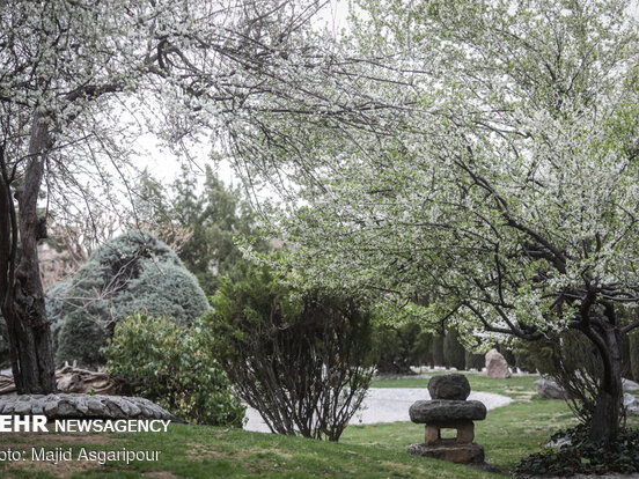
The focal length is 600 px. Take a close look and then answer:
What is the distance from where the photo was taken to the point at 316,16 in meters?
5.46

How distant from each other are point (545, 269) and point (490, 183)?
190cm

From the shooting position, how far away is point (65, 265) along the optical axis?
74.6 feet

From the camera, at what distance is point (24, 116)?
577 cm

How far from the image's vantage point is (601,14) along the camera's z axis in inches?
372

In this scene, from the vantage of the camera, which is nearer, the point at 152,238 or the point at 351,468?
the point at 351,468

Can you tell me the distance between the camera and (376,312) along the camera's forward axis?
823 centimetres

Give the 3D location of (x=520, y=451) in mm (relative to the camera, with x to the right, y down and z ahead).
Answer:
(2944, 3114, 8878)

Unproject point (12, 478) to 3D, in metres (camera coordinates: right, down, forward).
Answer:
(-2.14, 1.66, 4.17)

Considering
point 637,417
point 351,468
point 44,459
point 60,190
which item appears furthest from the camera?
point 637,417

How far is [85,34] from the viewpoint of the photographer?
4.17 m

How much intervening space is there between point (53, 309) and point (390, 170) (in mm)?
9369

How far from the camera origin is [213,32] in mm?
4639

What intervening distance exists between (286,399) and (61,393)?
2852 millimetres

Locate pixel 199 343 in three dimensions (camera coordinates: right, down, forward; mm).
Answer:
(-1695, 1465, 8512)

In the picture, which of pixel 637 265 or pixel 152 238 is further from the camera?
pixel 152 238

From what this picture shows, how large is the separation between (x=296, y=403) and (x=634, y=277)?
474 cm

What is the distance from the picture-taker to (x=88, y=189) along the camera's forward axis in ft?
23.0

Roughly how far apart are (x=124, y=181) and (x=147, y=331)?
368 cm

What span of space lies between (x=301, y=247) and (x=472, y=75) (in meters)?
3.89

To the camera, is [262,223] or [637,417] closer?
[262,223]

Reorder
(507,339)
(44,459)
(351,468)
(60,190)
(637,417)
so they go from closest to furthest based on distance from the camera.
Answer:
(44,459)
(351,468)
(60,190)
(507,339)
(637,417)

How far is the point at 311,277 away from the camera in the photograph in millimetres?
7117
